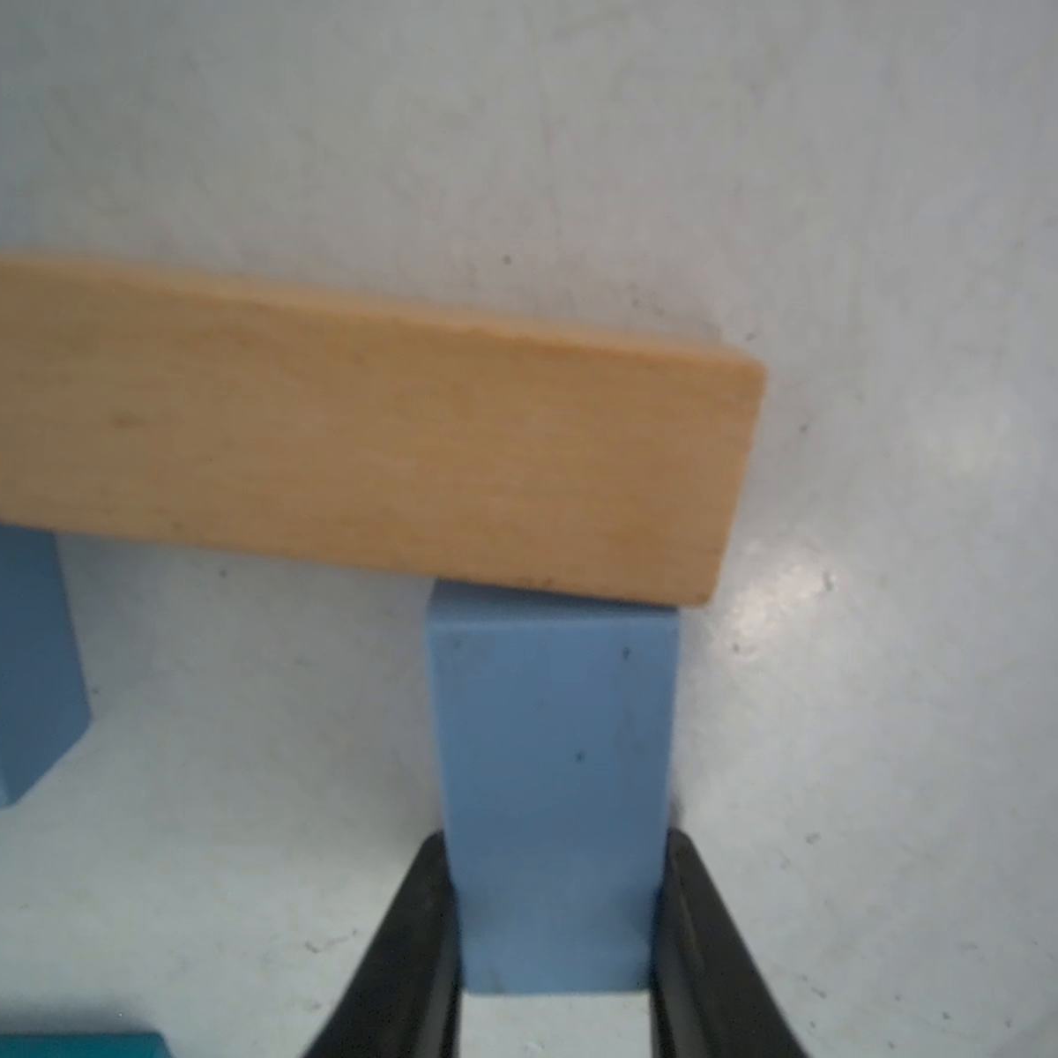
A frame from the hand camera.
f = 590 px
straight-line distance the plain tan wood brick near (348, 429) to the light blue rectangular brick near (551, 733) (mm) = 38
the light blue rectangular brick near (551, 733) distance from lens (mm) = 69
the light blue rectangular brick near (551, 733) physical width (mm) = 28
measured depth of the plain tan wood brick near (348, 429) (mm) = 56
